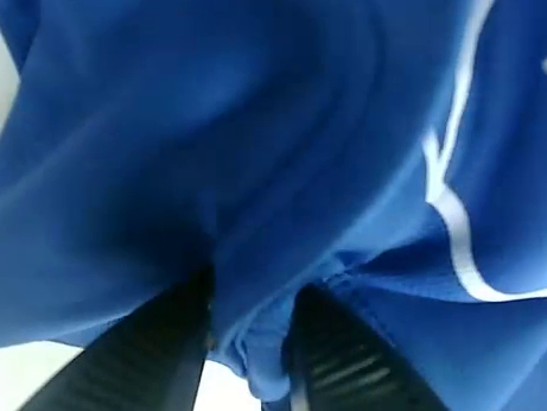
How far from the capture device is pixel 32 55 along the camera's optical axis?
114 millimetres

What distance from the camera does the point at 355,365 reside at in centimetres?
10.1

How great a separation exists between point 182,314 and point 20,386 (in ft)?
0.271

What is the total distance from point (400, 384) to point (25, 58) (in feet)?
0.329

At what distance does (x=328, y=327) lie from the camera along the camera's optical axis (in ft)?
0.371

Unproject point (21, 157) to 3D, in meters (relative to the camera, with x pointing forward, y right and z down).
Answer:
(0.124, -0.058, -0.011)

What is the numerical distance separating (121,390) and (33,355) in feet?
0.273

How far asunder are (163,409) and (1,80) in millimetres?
80

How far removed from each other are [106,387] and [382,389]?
4.8cm

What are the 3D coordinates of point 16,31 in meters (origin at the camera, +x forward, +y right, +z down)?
(0.111, -0.053, -0.036)

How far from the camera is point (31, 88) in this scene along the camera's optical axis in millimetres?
117

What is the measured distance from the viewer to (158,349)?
0.341 ft

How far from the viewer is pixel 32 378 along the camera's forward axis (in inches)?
6.44

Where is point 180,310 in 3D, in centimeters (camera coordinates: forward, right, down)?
(11.8, -2.1, 2.3)

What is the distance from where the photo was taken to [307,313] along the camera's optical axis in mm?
119

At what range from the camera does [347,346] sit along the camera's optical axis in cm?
10.6

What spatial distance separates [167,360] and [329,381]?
3.0 centimetres

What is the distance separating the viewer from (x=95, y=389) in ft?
0.300
